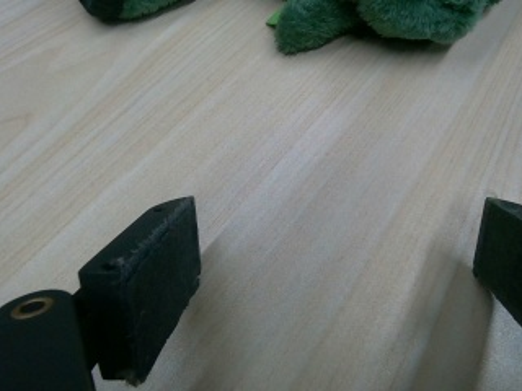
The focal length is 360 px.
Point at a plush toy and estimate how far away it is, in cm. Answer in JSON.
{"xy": [310, 21], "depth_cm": 14.0}
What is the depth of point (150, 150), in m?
0.123
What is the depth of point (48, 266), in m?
0.104
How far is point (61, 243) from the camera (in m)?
0.107
